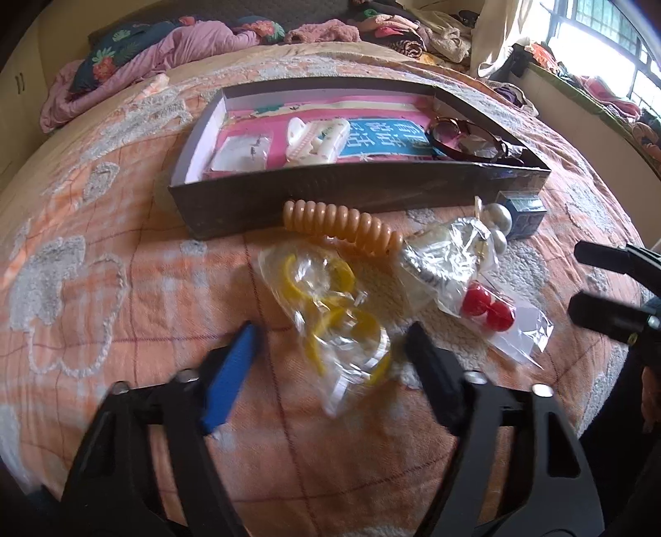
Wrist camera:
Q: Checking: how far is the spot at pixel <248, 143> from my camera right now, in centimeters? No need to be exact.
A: 19 centimeters.
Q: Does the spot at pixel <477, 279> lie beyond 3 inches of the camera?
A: Yes.
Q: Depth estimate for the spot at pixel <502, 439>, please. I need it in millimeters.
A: 82 millimeters.
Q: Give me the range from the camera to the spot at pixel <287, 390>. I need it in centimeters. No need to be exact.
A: 10 centimeters.
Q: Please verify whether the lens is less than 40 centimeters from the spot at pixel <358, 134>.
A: Yes.
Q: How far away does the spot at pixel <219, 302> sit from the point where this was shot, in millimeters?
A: 117 millimeters.
